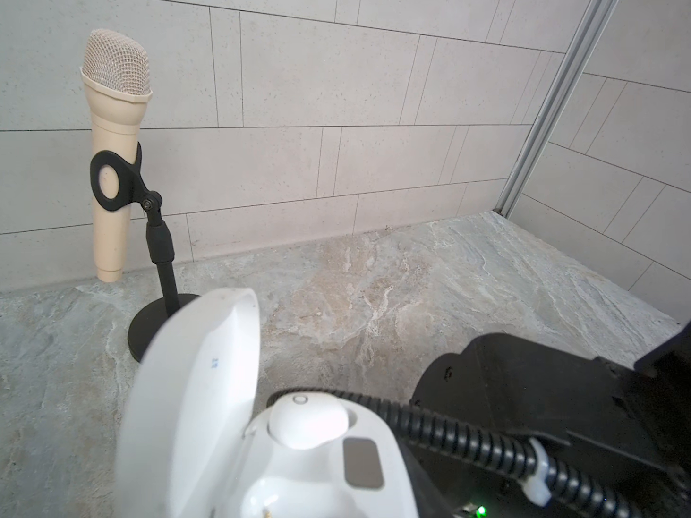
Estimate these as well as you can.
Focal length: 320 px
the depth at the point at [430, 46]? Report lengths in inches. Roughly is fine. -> 22
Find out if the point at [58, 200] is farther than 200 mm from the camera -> Yep
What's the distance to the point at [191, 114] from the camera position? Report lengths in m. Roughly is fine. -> 0.43
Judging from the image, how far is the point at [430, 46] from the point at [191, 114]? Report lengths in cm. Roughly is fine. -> 41
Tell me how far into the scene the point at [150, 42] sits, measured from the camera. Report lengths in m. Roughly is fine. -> 0.37
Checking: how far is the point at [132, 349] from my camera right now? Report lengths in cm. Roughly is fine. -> 36
